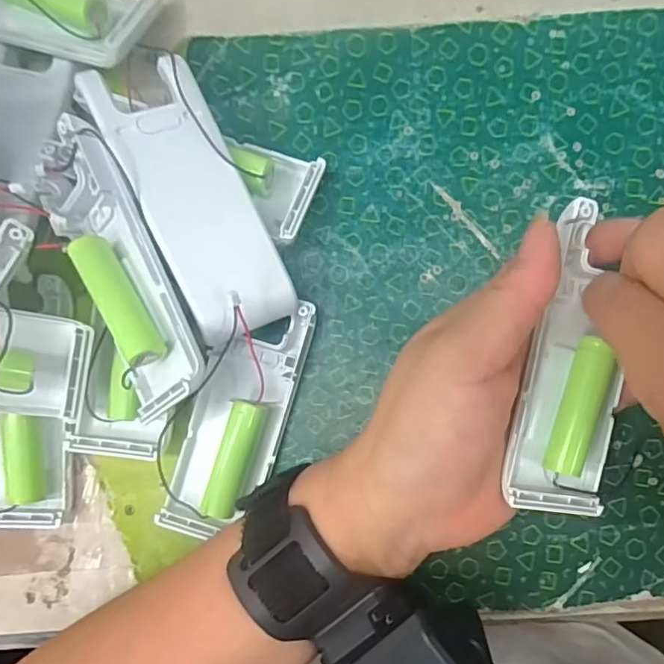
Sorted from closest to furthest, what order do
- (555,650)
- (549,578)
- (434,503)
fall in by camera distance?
(434,503) → (549,578) → (555,650)

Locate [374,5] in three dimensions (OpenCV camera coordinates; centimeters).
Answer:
(2.1, -13.2, 24.7)

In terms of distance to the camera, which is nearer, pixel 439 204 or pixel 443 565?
pixel 443 565

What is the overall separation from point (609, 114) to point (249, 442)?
199 millimetres

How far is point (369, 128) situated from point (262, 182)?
0.052 metres

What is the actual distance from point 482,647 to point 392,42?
237mm

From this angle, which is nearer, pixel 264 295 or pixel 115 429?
pixel 264 295

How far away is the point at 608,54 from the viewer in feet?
0.740

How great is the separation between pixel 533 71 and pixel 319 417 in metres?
0.168

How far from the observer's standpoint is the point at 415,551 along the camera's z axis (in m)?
0.177

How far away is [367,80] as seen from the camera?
0.245m

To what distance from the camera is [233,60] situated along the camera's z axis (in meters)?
0.255

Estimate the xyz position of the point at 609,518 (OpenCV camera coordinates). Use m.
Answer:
(0.114, 0.076, 0.201)

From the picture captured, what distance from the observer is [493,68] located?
0.771 ft

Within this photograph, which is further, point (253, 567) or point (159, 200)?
point (159, 200)

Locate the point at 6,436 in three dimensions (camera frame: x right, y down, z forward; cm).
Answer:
(-13.1, 4.6, 24.3)

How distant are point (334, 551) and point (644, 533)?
5.11 inches

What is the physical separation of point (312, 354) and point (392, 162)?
0.286ft

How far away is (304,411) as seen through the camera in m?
0.236

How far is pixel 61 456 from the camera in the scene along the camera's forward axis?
0.252 m

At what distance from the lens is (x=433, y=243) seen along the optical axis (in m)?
0.232

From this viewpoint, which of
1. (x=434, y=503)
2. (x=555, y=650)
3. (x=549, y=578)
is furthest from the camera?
(x=555, y=650)

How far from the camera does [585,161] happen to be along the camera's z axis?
223mm
